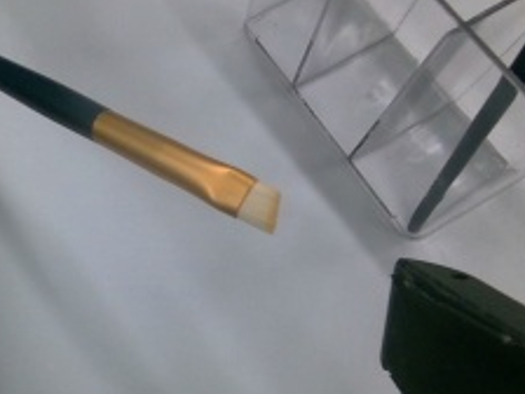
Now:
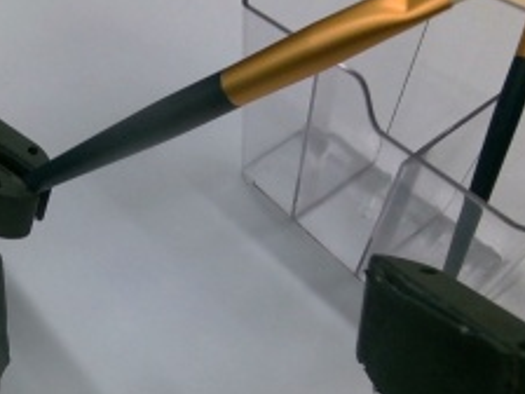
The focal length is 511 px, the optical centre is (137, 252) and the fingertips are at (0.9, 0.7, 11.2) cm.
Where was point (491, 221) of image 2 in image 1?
out of view
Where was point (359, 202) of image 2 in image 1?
[369, 78]
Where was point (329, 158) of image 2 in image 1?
[347, 22]
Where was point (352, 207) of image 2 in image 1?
[360, 83]
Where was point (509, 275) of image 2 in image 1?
[513, 186]
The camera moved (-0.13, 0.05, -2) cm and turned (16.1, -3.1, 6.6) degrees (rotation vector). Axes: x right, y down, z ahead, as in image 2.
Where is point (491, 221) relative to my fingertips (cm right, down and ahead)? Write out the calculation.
Same point in image 1: out of view, so can't triangulate
Estimated depth ≈ 14.8 cm
Right of the camera = (x − centre x) × depth ÷ focal length = (491 − 137) × 14.8 ÷ 511 = 10.3 cm
Down from the camera = (y − centre y) × depth ÷ focal length = (221 − 252) × 14.8 ÷ 511 = -0.9 cm
Offset = (right, down, depth) − fingertips = (10.3, -0.9, 14.8) − (0.9, 0.7, 11.2) = (9.4, -1.6, 3.6) cm
Would the fingertips close on that exact spot? no
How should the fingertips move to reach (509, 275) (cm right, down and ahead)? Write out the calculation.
Same point in image 1: (513, 186)
Lens distortion: small
Corrected for the turn = (513, 186) rotated by (-16.1, 3.1, -6.6) degrees = (552, 284)
Disparity in x = 552 − 509 = 43 px
Pixels from centre = 552 − 137 = 415 px
Depth = (focal length × move right − pixels from centre × move ahead) ÷ disparity = (511 × (-0.13) − 415 × (-2)) ÷ 43 = (-66.43 − (-830)) ÷ 43 = 763.57 ÷ 43 = 17.8 cm
Right of the camera = (x − centre x) × depth ÷ focal length = (509 − 137) × 17.8 ÷ 511 = 13.0 cm
Down from the camera = (y − centre y) × depth ÷ focal length = (275 − 252) × 17.8 ÷ 511 = 0.8 cm
Offset = (right, down, depth) − fingertips = (13.0, 0.8, 17.8) − (0.9, 0.7, 11.2) = (12.1, 0.1, 6.6) cm
Would the fingertips close on that exact spot? no
